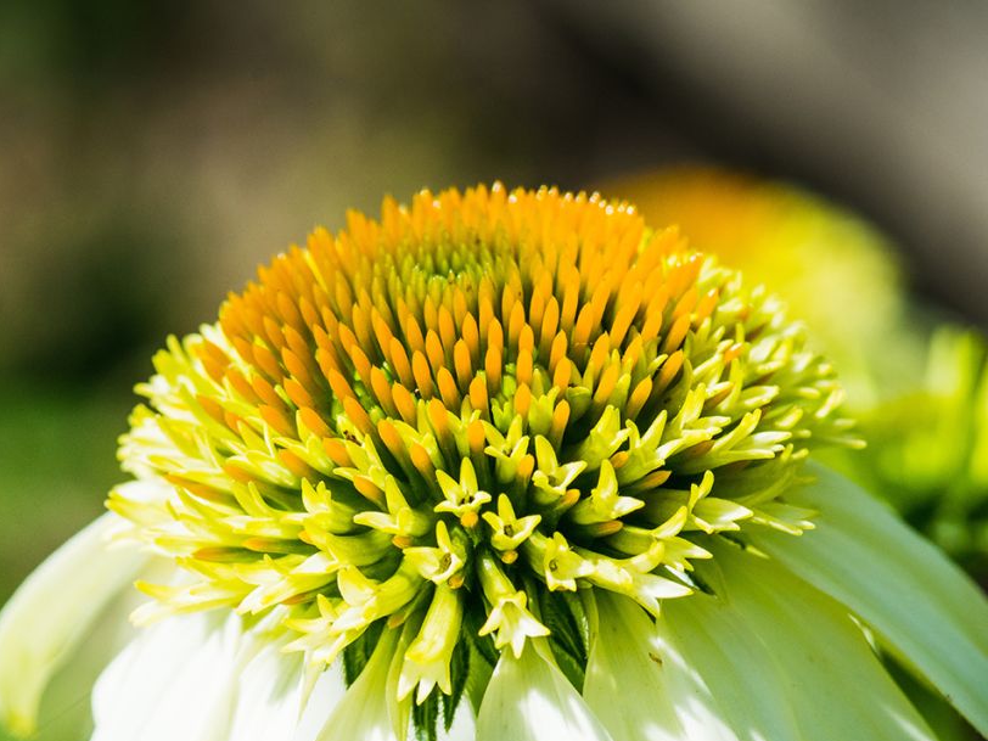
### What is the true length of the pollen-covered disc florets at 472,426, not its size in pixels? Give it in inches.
1.6

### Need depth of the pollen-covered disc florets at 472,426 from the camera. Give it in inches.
4.5

